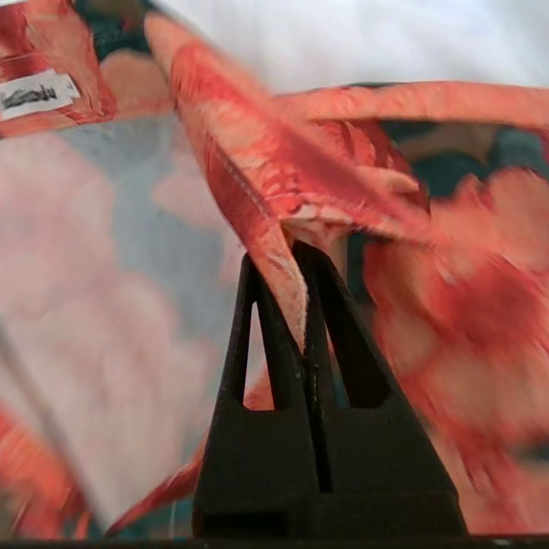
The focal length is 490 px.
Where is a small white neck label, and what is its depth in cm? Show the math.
Position in the image: (42, 92)
Edges: (29, 75), (39, 111)
Span in pixels = sqrt((39 - 29)^2 + (111 - 75)^2) = 37 px
Physical span: about 1.7 cm
Distance from the camera = focal length * physical span / span in pixels = 490 * 1.7 / 37 = 22.5 cm
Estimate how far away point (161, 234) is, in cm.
22.2
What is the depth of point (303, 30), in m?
0.225
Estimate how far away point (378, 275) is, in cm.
19.0
